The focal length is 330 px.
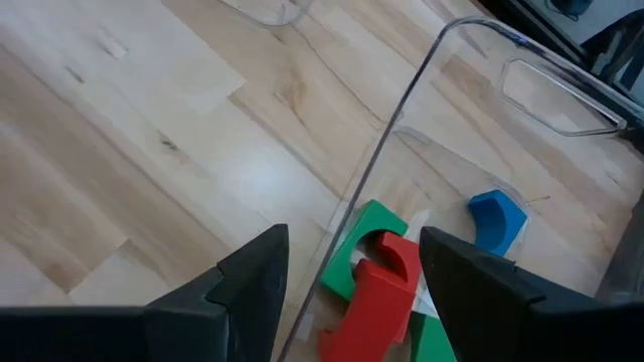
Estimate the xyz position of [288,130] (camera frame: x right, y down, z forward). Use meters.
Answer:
(-0.030, -0.038, 0.241)

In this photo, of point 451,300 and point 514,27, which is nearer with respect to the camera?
point 451,300

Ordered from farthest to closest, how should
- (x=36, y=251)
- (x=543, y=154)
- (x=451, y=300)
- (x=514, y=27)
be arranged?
1. (x=514, y=27)
2. (x=543, y=154)
3. (x=36, y=251)
4. (x=451, y=300)

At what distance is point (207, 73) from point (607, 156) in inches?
14.37

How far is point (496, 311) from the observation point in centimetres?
6.5

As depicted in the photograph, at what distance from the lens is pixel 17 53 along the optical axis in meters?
0.212

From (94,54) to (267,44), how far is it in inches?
4.72

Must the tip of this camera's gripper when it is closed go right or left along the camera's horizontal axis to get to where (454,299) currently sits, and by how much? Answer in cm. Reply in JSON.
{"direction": "right", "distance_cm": 2.1}

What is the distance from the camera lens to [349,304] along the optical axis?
0.193 m

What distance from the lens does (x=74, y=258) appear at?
191 millimetres

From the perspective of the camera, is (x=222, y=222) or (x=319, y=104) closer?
(x=222, y=222)

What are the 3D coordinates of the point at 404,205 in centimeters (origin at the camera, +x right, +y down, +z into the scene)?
(5.7, 1.8, 24.7)

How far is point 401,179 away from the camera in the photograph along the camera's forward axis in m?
0.252

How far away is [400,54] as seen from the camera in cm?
28.1

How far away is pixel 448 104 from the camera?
280mm

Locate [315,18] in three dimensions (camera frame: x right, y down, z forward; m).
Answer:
(-0.011, -0.136, 0.270)

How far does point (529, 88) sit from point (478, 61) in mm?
57

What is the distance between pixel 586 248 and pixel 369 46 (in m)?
0.254

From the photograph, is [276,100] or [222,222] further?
[276,100]

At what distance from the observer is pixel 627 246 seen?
0.283 meters

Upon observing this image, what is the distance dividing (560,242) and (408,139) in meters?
0.158

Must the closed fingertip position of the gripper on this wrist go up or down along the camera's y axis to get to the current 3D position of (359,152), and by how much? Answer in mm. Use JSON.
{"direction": "up", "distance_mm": 41}

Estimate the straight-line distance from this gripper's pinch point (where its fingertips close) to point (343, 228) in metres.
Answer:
0.124

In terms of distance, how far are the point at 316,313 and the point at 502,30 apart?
308 millimetres

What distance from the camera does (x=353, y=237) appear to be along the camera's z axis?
0.199 m

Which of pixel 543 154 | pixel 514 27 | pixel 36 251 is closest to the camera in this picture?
pixel 36 251

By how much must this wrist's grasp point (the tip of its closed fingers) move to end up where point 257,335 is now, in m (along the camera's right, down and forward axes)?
(-0.027, 0.017, -0.035)
